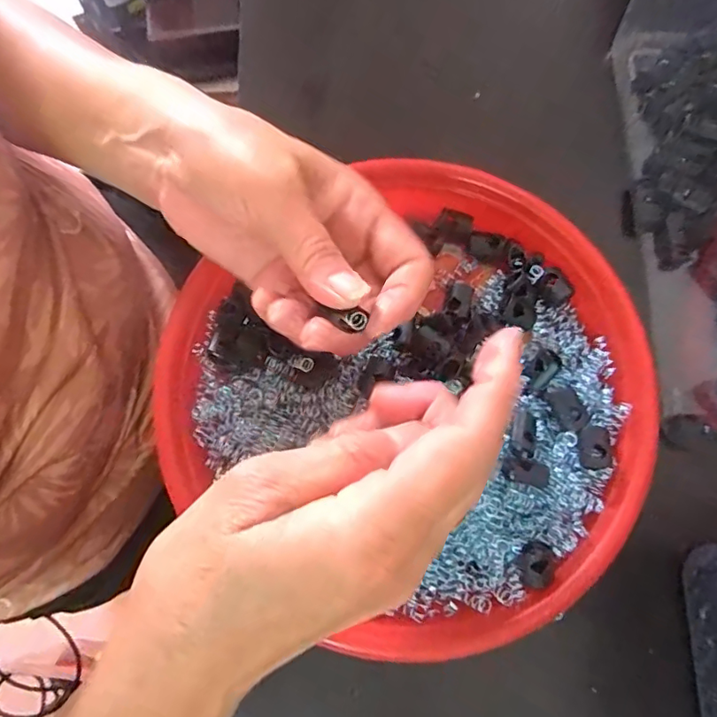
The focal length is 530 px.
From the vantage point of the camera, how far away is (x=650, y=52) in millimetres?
325

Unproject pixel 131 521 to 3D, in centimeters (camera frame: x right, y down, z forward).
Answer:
(-16.3, 11.7, 38.4)

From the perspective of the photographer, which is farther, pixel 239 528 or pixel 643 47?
pixel 643 47

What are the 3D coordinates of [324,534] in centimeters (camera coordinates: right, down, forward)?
(-0.9, 4.7, 14.4)

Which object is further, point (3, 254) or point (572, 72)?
point (572, 72)

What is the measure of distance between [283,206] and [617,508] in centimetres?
20.8

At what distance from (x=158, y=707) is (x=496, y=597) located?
15.4 cm

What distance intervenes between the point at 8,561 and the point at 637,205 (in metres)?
0.407

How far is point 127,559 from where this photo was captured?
428 millimetres

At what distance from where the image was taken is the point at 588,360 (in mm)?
275

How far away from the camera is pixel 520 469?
0.246 m

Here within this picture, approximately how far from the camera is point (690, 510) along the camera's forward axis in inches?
10.77

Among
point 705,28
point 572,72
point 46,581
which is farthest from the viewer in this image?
point 572,72

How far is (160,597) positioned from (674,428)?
260 millimetres

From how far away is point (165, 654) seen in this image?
0.486 feet

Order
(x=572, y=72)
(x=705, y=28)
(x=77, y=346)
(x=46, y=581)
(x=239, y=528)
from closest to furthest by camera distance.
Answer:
(x=239, y=528) < (x=77, y=346) < (x=705, y=28) < (x=46, y=581) < (x=572, y=72)

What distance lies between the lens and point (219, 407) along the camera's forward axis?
27.0cm

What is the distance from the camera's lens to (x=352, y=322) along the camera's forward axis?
200 millimetres

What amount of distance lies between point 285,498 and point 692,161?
293 mm

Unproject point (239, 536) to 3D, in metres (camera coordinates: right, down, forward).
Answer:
(-0.033, 0.049, 0.146)

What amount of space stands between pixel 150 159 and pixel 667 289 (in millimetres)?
278

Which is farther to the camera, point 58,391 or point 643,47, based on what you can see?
point 643,47

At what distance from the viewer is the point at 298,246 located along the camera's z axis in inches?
7.85
